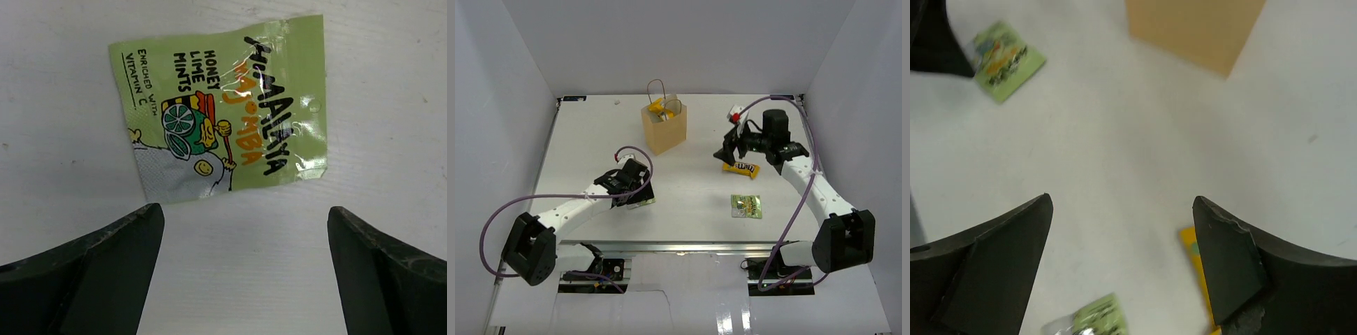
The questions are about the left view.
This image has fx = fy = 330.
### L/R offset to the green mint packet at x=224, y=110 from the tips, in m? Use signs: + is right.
-0.011

